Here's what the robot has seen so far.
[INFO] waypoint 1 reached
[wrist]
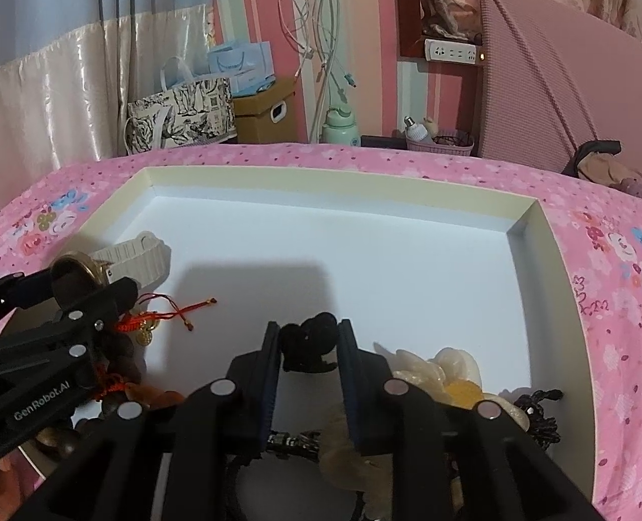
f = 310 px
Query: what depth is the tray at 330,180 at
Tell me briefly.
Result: Roughly 216 mm.
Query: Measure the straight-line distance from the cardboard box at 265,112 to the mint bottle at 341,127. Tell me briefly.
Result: About 242 mm apart.
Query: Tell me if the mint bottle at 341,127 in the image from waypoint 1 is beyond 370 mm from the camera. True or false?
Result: True.
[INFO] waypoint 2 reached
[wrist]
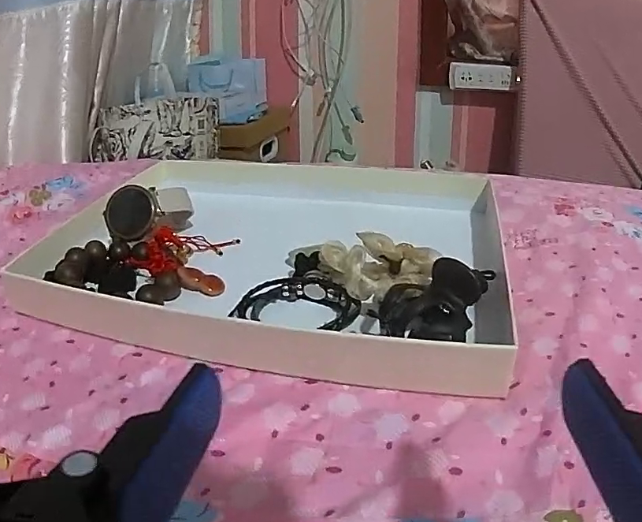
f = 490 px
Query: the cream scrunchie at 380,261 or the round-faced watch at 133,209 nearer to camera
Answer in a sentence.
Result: The cream scrunchie is the nearer one.
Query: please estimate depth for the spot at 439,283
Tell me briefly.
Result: Roughly 262 mm.
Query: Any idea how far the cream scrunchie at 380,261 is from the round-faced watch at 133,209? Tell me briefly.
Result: Around 190 mm, point to point.
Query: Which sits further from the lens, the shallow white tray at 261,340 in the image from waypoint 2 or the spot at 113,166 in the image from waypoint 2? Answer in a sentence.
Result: The spot at 113,166 in the image from waypoint 2 is deeper.
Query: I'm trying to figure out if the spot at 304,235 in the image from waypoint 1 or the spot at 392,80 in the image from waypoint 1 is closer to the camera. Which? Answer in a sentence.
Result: The spot at 304,235 in the image from waypoint 1 is closer.
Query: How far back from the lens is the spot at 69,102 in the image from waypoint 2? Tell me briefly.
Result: Roughly 687 mm.
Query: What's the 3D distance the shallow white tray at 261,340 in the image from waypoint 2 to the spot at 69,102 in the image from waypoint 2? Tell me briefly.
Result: Roughly 656 mm in a straight line.
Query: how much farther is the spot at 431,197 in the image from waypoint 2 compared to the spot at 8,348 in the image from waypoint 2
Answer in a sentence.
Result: The spot at 431,197 in the image from waypoint 2 is farther by 165 mm.
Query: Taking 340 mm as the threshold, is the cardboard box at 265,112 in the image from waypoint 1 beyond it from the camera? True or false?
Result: True.
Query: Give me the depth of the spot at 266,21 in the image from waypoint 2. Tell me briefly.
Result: Maybe 1104 mm.
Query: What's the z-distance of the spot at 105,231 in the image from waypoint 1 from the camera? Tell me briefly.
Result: Estimated at 216 mm.
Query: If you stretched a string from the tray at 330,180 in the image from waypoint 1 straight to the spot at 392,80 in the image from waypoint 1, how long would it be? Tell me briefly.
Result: Straight line: 761 mm.
